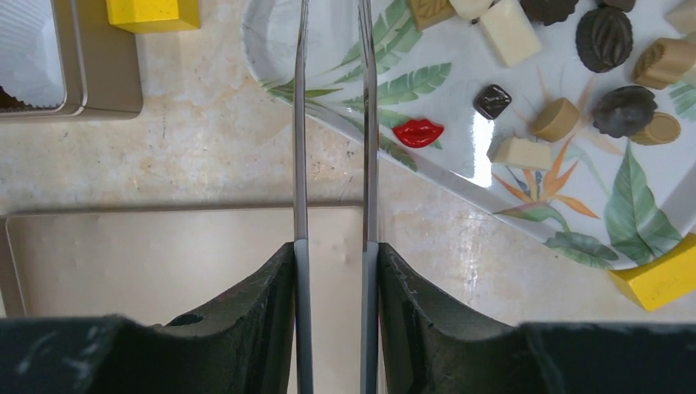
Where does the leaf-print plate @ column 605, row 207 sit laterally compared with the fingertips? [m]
right 0.173 m
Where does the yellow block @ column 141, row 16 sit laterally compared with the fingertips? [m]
left 0.130 m
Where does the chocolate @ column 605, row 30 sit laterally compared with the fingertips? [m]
right 0.149 m
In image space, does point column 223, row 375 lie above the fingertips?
no
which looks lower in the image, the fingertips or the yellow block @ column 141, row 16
the fingertips
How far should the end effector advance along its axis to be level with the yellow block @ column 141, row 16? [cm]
~15.7 cm
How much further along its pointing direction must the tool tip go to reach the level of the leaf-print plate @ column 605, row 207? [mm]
~64 mm
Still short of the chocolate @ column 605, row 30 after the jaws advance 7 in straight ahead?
no
